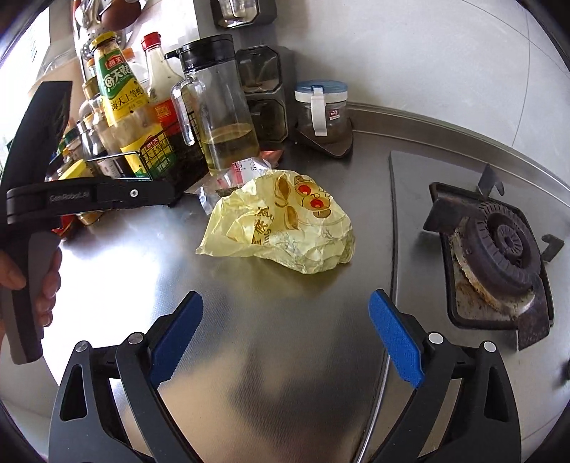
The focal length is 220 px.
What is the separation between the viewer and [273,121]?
0.329 m

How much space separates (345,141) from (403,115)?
0.142 meters

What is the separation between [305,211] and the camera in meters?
0.182

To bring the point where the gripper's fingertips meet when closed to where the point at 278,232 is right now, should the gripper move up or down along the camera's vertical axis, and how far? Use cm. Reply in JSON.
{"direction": "up", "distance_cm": 3.8}

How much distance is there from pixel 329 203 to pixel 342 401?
15.9 cm

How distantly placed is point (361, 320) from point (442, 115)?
0.407 metres

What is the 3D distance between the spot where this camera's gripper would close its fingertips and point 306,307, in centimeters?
4.9

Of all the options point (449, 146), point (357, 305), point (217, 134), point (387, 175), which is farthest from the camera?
point (449, 146)

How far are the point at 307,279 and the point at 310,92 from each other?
256 mm

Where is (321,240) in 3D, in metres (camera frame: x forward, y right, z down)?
(0.171, 0.029, 0.005)

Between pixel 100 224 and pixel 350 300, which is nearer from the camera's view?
pixel 350 300

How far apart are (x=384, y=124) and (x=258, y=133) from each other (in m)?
0.235

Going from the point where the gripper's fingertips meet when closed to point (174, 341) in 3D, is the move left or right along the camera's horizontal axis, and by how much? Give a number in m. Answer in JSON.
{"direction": "left", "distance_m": 0.048}

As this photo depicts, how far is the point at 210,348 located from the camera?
15.2 cm

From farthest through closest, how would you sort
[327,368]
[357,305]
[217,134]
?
[217,134] → [357,305] → [327,368]

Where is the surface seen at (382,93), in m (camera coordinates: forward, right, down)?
(0.316, 0.181, -0.262)

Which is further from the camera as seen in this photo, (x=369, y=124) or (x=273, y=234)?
(x=369, y=124)

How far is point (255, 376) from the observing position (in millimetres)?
136

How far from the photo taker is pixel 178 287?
0.192 meters

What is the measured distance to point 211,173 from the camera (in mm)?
296

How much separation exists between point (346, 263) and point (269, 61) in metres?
0.303

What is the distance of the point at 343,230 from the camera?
17.9 centimetres

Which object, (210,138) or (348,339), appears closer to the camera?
(348,339)

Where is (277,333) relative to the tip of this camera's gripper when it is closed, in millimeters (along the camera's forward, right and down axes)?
(28, -7, 40)

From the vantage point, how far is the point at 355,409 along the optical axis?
110 mm

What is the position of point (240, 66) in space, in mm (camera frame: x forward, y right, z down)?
(256, -67, -254)

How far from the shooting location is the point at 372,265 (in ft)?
0.616
